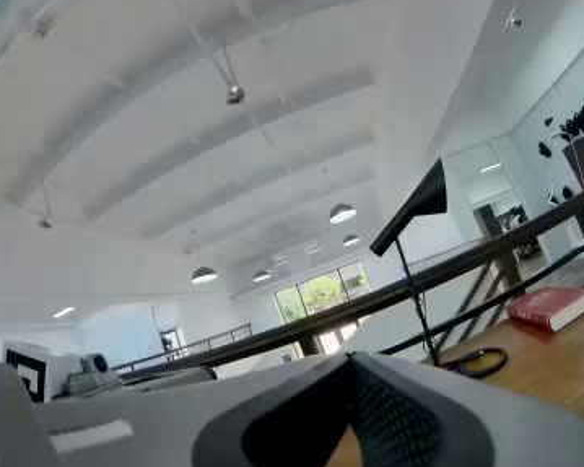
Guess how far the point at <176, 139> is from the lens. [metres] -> 3.36m.
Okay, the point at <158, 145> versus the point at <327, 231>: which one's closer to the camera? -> The point at <158, 145>.
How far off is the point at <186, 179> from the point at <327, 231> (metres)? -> 4.57m.
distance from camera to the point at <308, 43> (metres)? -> 2.45m.
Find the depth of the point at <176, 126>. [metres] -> 3.14m.
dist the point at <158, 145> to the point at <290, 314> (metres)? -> 5.70m.
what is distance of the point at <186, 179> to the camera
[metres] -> 4.23m.
